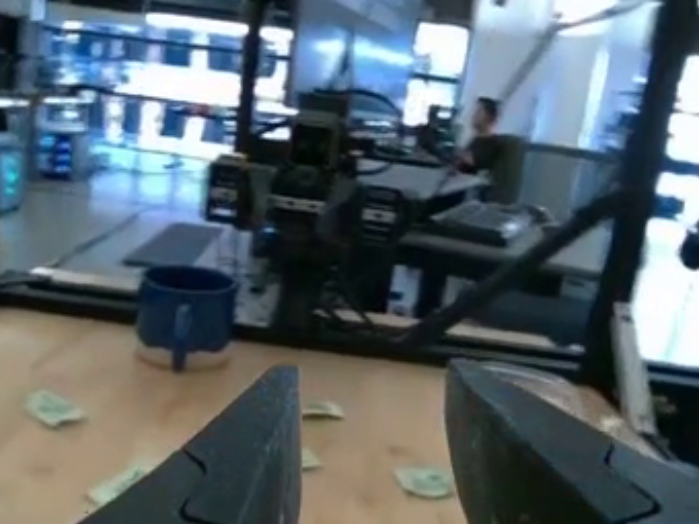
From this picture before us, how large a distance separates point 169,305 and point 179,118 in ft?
15.973

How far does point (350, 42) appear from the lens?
145.3cm

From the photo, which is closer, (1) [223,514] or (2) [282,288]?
(1) [223,514]

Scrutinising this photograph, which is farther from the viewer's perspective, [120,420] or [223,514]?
[120,420]

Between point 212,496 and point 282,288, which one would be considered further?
point 282,288

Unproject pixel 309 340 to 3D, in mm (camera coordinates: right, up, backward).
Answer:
(-48, -91, -778)

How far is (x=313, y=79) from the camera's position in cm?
133.0

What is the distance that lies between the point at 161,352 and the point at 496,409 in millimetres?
622

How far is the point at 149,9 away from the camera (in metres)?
5.133

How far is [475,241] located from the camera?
1.252 m

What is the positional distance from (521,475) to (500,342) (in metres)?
0.798

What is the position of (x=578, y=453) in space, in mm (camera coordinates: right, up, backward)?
(25, -21, -74)

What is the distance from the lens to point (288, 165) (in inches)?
24.30

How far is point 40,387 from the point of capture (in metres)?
0.583

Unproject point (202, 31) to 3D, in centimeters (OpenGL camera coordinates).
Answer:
(-116.1, 180.8, -516.6)

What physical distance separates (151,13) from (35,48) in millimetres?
938

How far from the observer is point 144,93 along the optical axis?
517.2 cm

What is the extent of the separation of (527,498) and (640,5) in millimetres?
5367

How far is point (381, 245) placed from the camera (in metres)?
0.625

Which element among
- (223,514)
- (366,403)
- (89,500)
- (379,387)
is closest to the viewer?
(223,514)

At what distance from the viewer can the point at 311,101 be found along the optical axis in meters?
0.672

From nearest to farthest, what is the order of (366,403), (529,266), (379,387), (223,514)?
(223,514)
(366,403)
(379,387)
(529,266)

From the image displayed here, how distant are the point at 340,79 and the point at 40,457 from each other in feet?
3.665
